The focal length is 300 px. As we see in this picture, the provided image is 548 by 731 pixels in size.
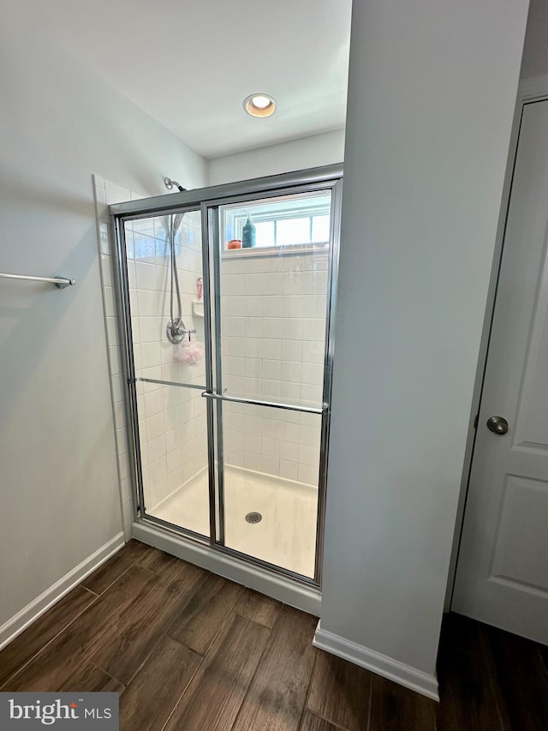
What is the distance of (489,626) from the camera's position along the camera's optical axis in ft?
4.42

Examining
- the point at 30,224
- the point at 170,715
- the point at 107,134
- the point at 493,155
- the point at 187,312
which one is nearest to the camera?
the point at 493,155

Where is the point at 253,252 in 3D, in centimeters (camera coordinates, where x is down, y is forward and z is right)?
(-75, 197, -13)

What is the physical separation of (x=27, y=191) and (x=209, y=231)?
730 mm

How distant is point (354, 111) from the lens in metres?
0.88

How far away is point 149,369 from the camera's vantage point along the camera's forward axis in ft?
6.14

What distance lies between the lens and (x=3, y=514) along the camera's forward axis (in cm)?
123

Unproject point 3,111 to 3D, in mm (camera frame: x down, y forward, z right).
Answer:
(-956, 1128, -1019)

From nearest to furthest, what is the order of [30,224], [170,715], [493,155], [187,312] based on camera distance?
[493,155], [170,715], [30,224], [187,312]

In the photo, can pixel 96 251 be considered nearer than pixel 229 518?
Yes

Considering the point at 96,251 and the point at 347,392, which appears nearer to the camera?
the point at 347,392

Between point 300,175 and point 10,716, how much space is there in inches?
85.1

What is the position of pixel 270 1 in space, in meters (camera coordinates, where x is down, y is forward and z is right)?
(-1.32, 1.09, -0.01)

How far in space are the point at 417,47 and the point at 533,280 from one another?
83 centimetres

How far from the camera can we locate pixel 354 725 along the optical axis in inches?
39.6

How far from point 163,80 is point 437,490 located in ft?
7.05

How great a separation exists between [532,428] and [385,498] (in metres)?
0.67

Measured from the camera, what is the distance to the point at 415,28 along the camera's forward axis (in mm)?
791

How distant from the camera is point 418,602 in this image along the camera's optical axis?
1.05 m

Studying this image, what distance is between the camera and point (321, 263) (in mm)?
1850

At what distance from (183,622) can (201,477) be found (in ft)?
2.90

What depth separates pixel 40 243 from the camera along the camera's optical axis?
1.28 meters
